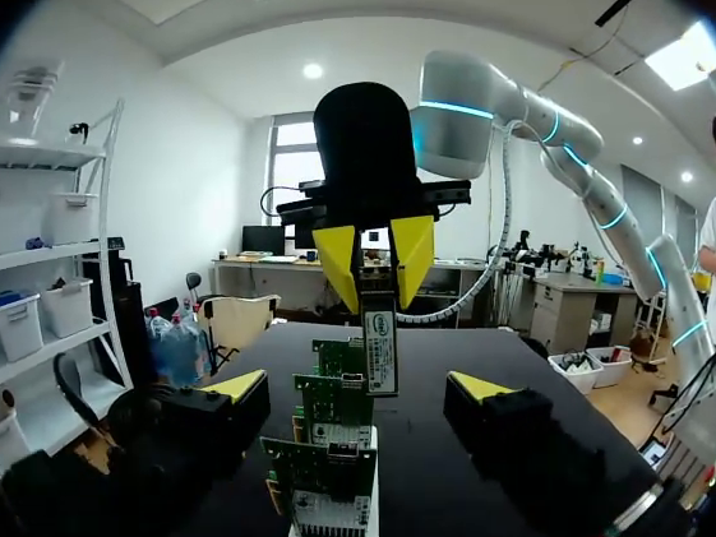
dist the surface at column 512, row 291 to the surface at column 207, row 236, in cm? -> 315.5 cm
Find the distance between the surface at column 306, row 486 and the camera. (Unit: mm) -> 121 mm
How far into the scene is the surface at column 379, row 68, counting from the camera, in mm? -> 1949 mm
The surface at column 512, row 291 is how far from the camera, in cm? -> 223.2 cm
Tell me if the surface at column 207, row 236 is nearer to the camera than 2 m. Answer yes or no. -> no
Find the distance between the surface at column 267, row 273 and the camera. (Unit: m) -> 3.177 m
